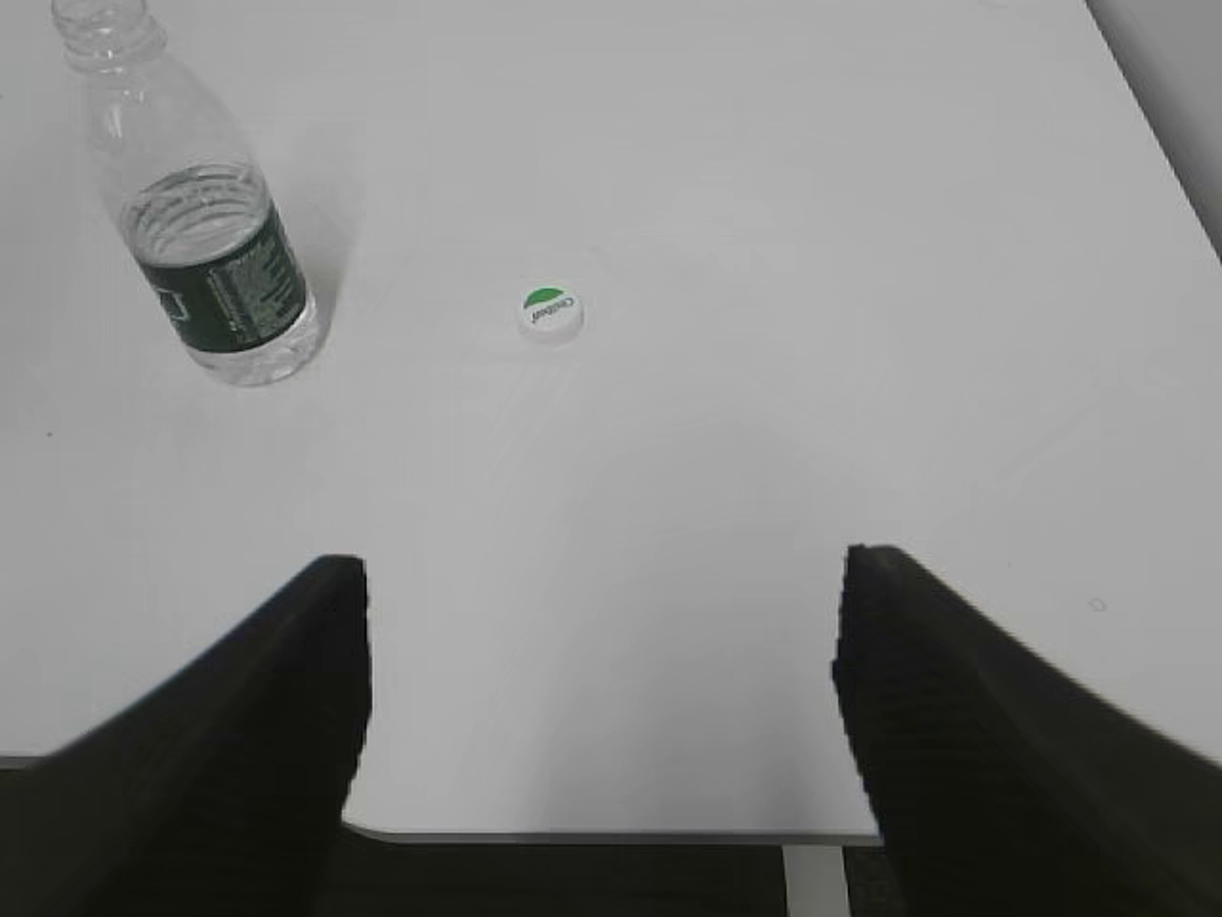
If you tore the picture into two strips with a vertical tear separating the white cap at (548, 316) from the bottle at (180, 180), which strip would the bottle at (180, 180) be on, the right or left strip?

left

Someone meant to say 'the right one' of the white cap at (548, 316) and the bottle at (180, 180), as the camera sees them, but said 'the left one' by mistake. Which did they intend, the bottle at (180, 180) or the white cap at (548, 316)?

the white cap

